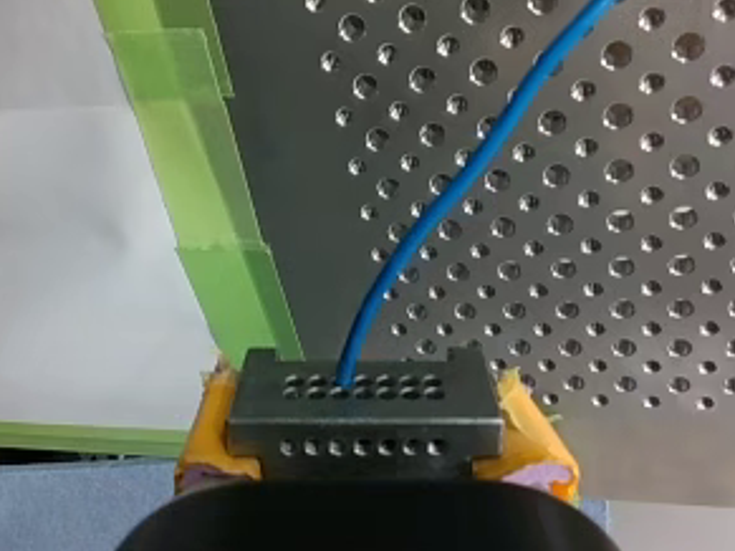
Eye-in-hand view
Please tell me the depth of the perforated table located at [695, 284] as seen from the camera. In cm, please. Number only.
28.3
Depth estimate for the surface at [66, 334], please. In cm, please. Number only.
39.9
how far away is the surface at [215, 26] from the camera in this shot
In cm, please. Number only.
26.5
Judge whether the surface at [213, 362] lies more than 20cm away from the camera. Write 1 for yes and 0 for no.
1
